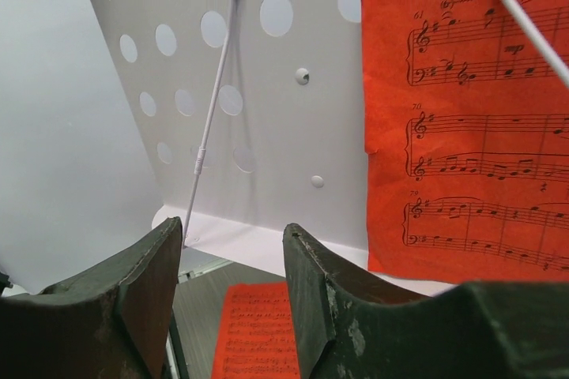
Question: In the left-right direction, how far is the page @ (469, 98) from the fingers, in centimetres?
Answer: Estimate: 10.0 cm right.

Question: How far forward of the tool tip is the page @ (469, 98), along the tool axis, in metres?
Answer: About 0.038 m.

